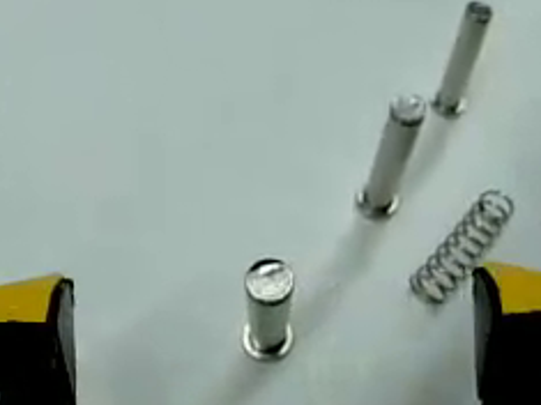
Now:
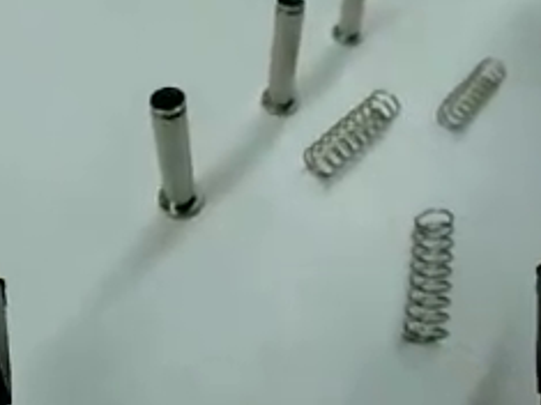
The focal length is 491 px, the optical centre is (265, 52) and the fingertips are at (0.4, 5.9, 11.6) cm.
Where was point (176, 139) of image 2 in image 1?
[272, 318]
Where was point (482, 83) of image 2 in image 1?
out of view
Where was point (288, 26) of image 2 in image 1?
[400, 134]
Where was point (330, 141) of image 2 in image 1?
[440, 263]
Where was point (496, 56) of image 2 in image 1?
out of view
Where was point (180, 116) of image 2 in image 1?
[281, 304]
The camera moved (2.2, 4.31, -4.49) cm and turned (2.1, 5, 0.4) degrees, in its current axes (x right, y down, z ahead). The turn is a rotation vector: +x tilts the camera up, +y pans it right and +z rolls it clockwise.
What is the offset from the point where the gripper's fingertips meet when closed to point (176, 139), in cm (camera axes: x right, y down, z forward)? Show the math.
In image 1: (272, 318)
Lens distortion: too large to triangulate
Depth by eye ≈ 15.4 cm
Right of the camera = (x − centre x) × depth ÷ focal length = (176 − 265) × 15.4 ÷ 491 = -2.8 cm
Down from the camera = (y − centre y) × depth ÷ focal length = (139 − 52) × 15.4 ÷ 491 = 2.7 cm
From the fingertips = (right, down, depth) − fingertips = (-2.8, 2.7, 15.4) − (0.4, 5.9, 11.6) = (-3.2, -3.2, 3.8) cm
Is that point where the fingertips would close? no
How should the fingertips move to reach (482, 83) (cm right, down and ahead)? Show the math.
In image 1: out of view, so can't triangulate
Depth by eye ≈ 23.9 cm
Right of the camera ≈ 11.3 cm
Down from the camera ≈ 1.6 cm
From the fingertips = (right, down, depth) − fingertips = (11.3, 1.6, 23.9) − (0.4, 5.9, 11.6) = (10.9, -4.3, 12.3) cm
Is that point where the fingertips would close? no
